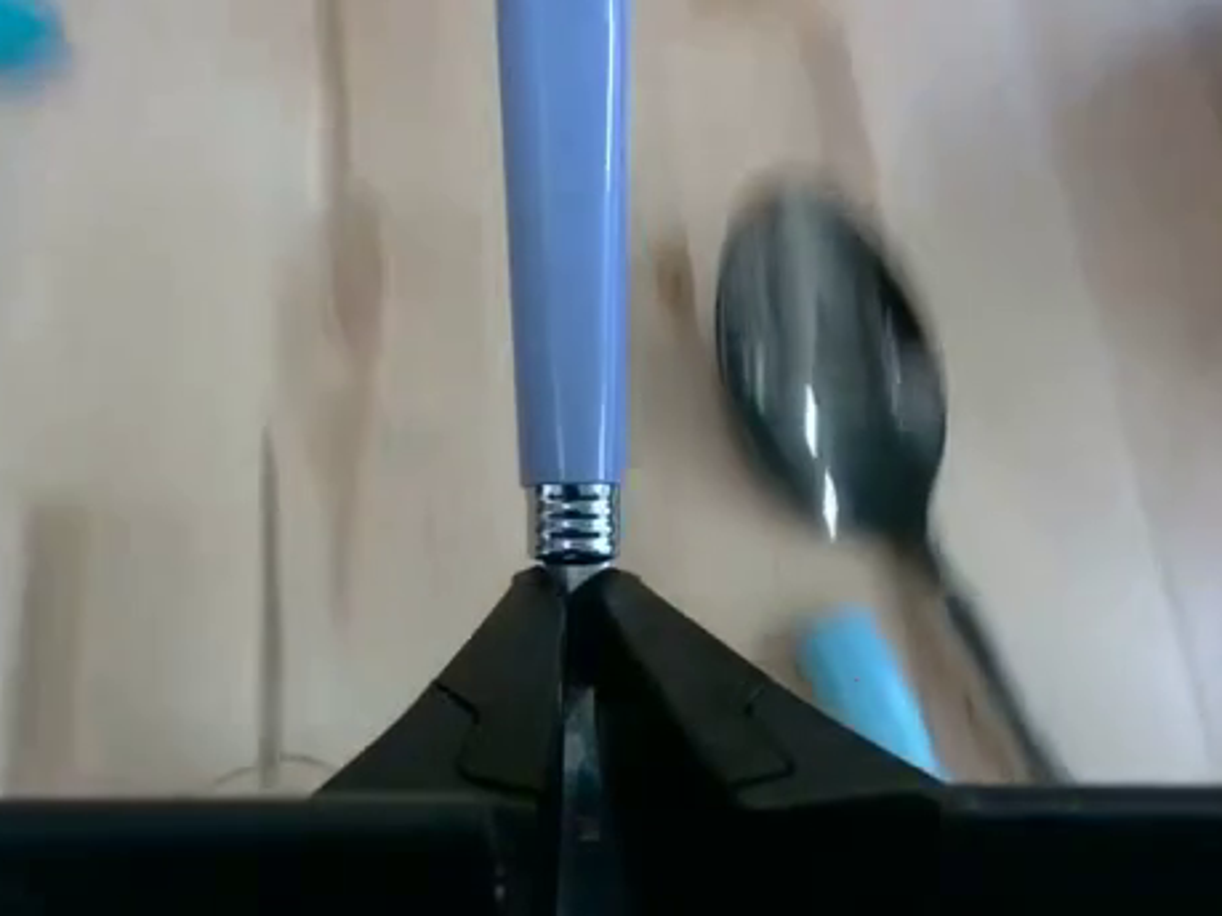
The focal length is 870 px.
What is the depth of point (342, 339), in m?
0.173
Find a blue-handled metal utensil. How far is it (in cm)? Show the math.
Position in the image: (568, 254)
Endpoints: (509, 284), (626, 284)
Size in pixels = 626 - 509 = 117 px
Real size ≈ 1.4 cm
Distance = focal length · real size / size in pixels = 870 · 1.4 / 117 = 10.4 cm
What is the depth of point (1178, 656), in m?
0.167
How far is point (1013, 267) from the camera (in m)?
0.188
